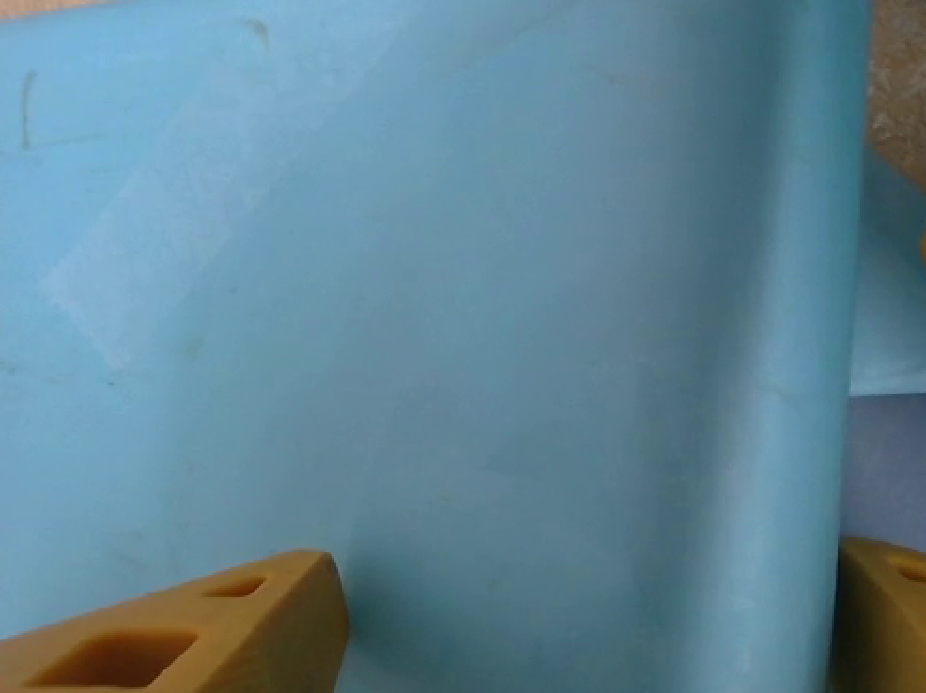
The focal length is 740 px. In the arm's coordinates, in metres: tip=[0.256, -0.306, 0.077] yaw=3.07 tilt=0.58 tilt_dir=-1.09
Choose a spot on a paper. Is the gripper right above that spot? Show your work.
Paper: pixel (500, 369)
Spot straight below the gripper: (573, 574)
Offset right in the image ~ -0.008 m
Offset up in the image ~ 0.027 m
Image right, in the arm's axes = (cos(yaw), sin(yaw)) = (cos(3.07), sin(3.07)) = (-0.997, 0.072)
Image up, in the arm's axes = (-sin(yaw), cos(yaw)) = (-0.072, -0.997)
Move = offset right * image right + offset up * image up = -0.008 * (-0.997, 0.072) + 0.027 * (-0.072, -0.997) = (0.006, -0.027) m
Goal = tip + move = (0.256, -0.306) + (0.006, -0.027) = (0.262, -0.333) m
Distance to move = sqrt(0.006**2 + (-0.027)**2) = 0.028 m
Lined up (within 0.02 m)? 0.028 >= 0.02, so no
